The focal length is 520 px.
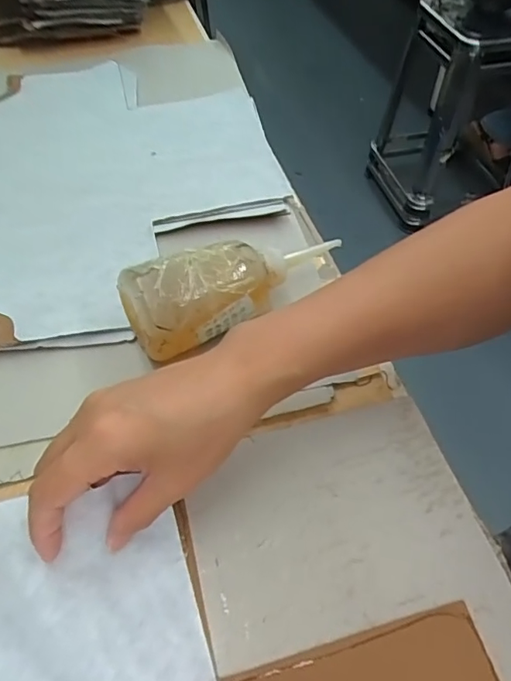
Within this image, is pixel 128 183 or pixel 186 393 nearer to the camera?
pixel 186 393

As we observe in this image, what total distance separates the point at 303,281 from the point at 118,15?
0.494m

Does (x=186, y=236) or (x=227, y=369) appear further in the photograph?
(x=186, y=236)

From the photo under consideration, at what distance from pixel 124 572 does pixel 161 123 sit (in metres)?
0.436

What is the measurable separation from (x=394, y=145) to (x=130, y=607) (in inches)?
62.98

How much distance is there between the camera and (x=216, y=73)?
0.652m

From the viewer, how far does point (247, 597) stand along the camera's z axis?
0.278m

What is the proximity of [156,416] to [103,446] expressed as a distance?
28 millimetres

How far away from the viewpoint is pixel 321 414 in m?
0.340

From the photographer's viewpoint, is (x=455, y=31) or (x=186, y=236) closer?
(x=186, y=236)

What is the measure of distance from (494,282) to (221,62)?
0.515 m

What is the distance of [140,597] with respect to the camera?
27.2 cm

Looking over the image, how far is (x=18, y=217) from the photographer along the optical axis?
468 mm

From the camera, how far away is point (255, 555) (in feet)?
0.952

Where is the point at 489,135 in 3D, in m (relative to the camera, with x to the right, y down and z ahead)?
(0.620, -0.542, 1.368)

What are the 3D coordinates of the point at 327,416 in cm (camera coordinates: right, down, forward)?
(4.8, 5.0, 33.9)

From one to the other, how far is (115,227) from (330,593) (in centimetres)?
33.5

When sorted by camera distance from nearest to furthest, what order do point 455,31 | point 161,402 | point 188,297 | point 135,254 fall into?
point 161,402 → point 188,297 → point 135,254 → point 455,31

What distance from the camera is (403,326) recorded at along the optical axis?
0.285 metres

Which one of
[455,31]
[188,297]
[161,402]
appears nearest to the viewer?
[161,402]

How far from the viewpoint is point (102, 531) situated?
0.281m

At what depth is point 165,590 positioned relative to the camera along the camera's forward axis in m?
0.277

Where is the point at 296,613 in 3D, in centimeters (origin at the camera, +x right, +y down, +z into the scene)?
(2.1, 14.4, 27.2)
